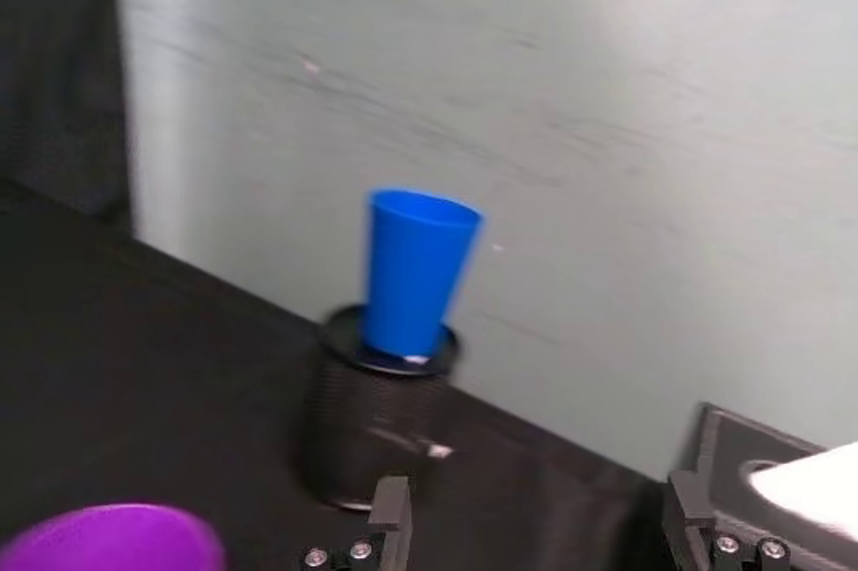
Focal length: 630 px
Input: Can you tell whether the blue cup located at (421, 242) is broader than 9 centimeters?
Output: Nope
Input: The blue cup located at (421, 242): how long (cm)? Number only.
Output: 9
